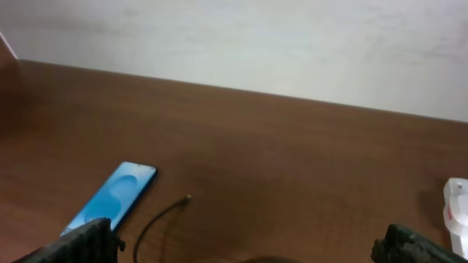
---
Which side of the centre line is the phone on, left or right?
left

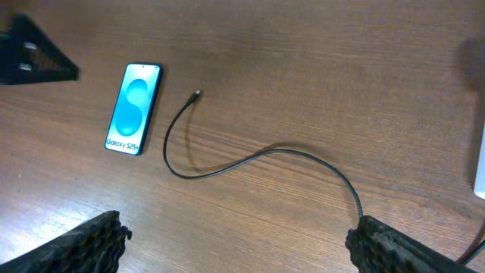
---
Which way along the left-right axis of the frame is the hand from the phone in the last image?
right

